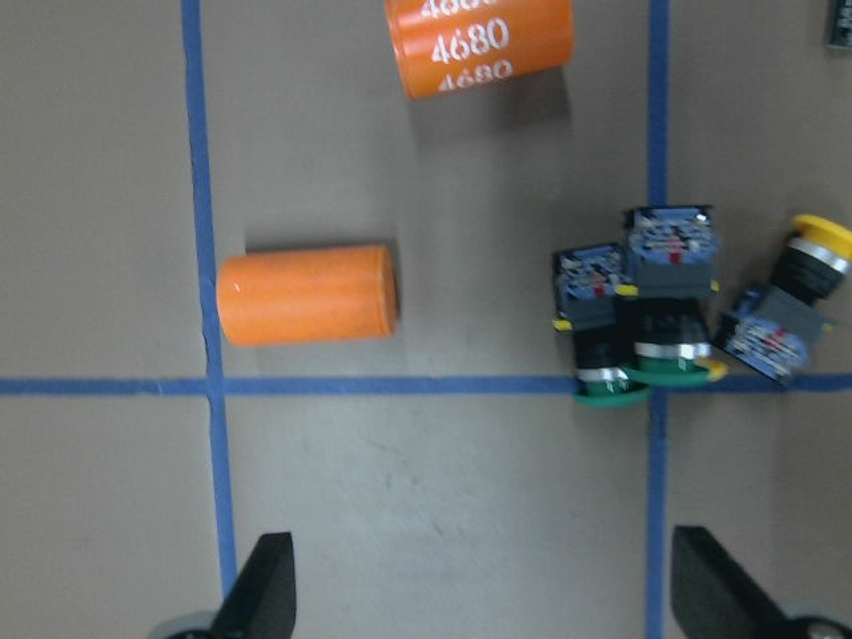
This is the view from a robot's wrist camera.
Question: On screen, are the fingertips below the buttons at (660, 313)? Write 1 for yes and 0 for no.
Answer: 1

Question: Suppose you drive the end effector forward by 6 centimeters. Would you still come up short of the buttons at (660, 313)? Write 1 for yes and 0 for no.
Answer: 1

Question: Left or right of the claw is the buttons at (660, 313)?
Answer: right

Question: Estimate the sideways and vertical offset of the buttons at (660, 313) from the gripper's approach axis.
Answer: 8.9 centimeters right; 4.8 centimeters up

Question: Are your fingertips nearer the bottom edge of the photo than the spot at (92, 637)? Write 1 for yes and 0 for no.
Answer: 0

